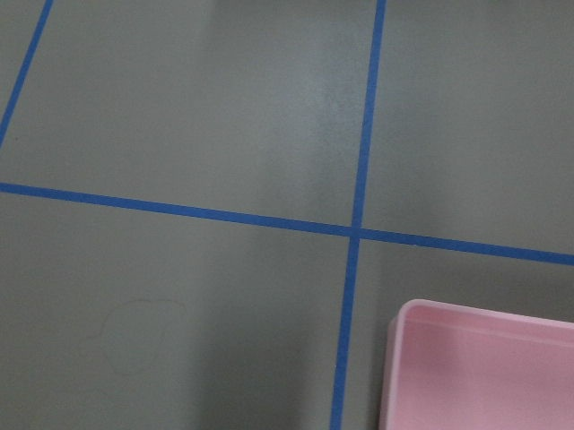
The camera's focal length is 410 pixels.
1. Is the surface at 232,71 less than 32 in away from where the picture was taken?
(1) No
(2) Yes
(2)
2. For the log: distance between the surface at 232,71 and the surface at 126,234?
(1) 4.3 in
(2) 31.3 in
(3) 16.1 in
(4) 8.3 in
(4)
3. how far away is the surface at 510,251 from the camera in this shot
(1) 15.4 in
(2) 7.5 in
(1)
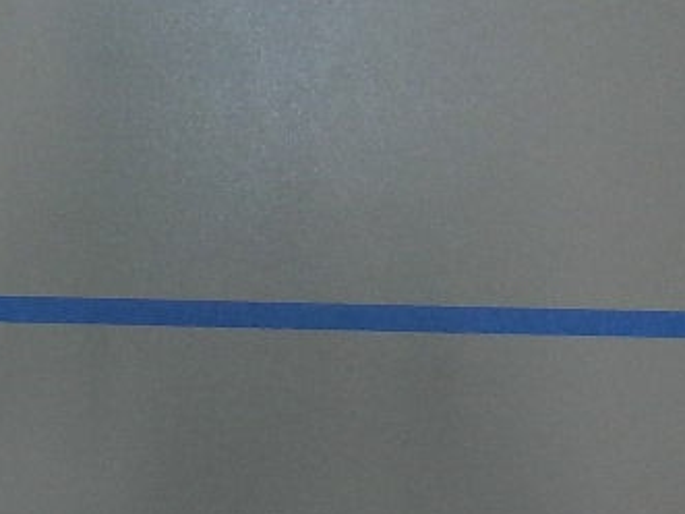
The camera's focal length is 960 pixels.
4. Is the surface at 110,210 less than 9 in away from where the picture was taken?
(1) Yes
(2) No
(2)
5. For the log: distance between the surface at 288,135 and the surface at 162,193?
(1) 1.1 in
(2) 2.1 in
(2)
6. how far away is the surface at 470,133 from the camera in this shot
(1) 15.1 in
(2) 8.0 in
(1)
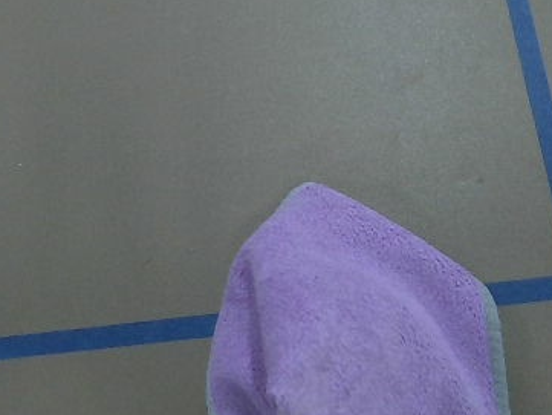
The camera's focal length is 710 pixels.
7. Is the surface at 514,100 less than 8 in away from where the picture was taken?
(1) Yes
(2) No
(2)
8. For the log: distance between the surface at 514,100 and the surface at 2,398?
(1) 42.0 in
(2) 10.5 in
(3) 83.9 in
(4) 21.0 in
(2)
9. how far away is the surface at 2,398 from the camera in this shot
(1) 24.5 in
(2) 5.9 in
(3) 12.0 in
(3)
